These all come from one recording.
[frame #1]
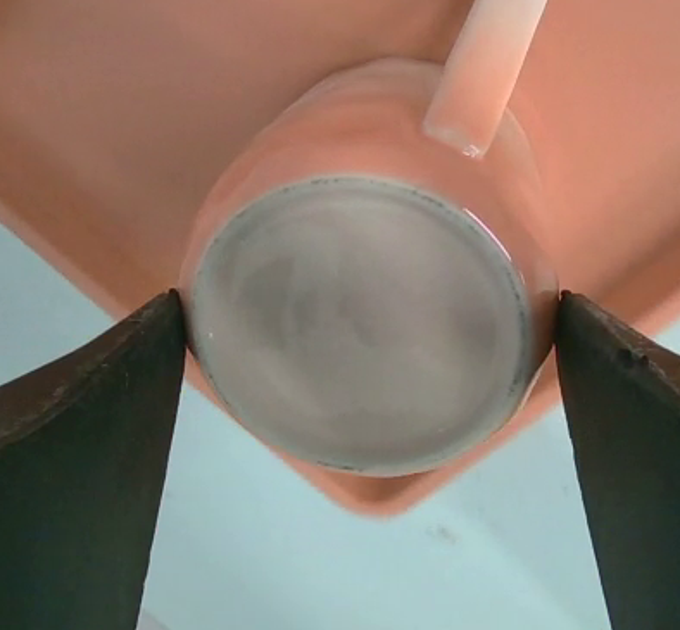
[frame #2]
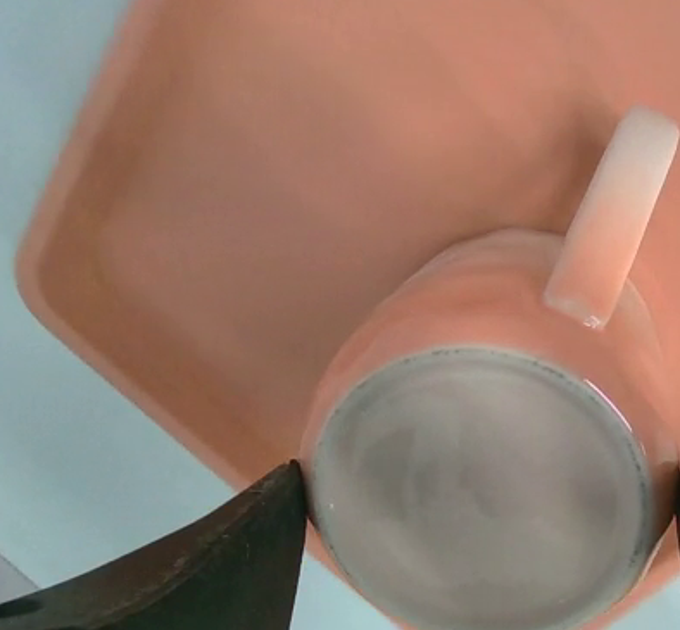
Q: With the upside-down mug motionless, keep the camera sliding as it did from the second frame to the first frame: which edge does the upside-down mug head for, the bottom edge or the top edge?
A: the top edge
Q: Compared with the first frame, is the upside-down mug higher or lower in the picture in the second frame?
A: lower
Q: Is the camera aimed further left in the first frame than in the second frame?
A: no
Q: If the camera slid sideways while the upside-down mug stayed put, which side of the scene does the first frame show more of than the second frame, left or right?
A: right
